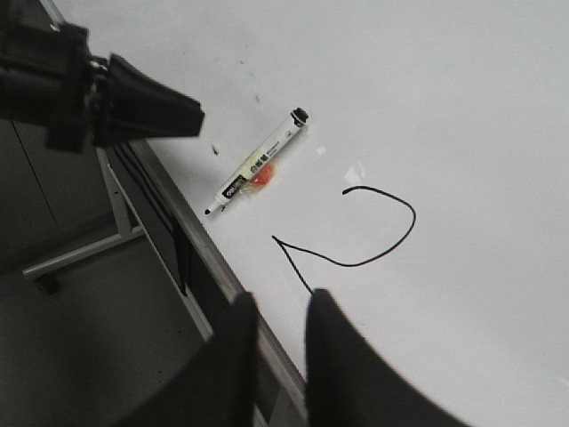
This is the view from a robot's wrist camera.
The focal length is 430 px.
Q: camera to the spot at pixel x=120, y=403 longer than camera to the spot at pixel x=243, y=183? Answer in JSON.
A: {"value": true}
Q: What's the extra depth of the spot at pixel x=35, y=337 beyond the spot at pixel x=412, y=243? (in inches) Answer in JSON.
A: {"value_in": 35.5}
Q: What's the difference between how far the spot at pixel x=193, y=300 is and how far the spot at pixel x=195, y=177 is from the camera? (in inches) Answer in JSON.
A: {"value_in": 13.6}
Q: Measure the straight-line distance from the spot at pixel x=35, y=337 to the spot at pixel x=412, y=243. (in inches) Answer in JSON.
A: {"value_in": 49.1}
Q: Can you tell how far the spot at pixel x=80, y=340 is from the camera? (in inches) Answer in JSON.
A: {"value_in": 48.3}
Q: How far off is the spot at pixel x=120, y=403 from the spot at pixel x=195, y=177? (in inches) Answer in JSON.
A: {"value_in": 36.5}
